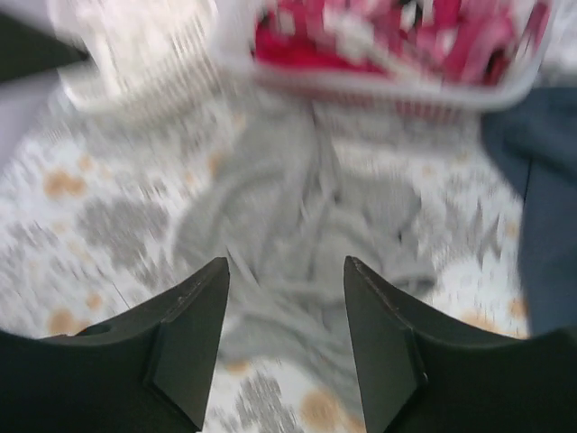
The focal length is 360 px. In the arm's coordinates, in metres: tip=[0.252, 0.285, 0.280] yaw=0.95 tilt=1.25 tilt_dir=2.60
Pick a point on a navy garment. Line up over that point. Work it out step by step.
Navy garment: pixel (529, 139)
Spot straight below the gripper: (349, 322)
Gap right in the picture ≈ 0.205 m
Gap up in the picture ≈ 0.180 m
Picture right, in the arm's axes = (cos(yaw), sin(yaw)) = (cos(0.95), sin(0.95)) = (0.582, 0.813)
Picture up, in the arm's axes = (-sin(yaw), cos(yaw)) = (-0.813, 0.582)
Move = gap right · picture right + gap up · picture up = 0.205 · (0.582, 0.813) + 0.180 · (-0.813, 0.582) = (-0.027, 0.271) m
Target = tip + move = (0.252, 0.285) + (-0.027, 0.271) = (0.225, 0.556) m
Distance to move = √((-0.027)² + 0.271²) = 0.272 m
Lined up to begin with (within 0.02 m)? 0.272 ≥ 0.02, so no
